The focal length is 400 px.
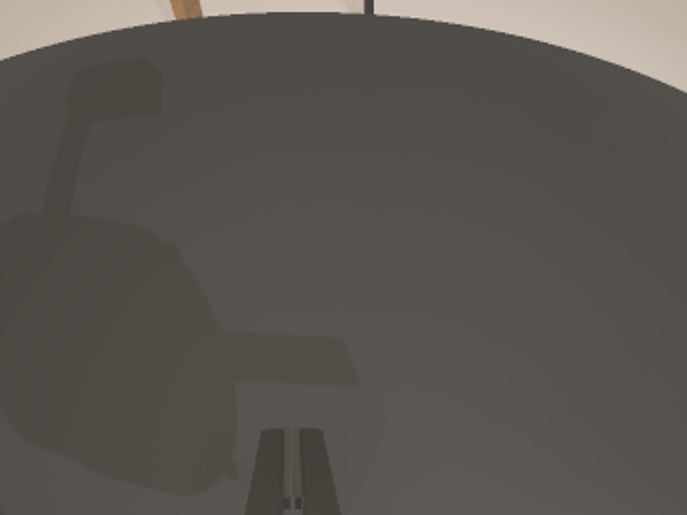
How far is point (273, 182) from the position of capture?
155 mm

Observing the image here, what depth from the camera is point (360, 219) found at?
0.148m

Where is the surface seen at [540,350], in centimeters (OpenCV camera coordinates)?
(6.9, 3.1, 12.5)

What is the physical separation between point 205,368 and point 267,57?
0.168 m

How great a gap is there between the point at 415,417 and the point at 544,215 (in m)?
0.099

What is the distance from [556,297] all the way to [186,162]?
0.160 meters

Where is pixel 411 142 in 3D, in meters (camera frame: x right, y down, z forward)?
(0.030, -0.050, 0.169)

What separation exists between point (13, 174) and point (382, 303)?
0.201 m

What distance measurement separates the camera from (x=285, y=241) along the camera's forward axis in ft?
0.466

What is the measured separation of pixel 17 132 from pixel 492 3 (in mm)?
2173

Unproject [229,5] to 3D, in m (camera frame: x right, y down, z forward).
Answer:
(-0.498, -1.209, 1.578)

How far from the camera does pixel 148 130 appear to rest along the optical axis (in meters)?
0.171

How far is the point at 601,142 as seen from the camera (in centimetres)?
18.0

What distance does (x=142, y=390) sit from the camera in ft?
0.371

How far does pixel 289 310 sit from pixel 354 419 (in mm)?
41

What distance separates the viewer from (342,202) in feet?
0.496

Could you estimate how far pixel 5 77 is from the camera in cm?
21.3

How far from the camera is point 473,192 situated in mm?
156
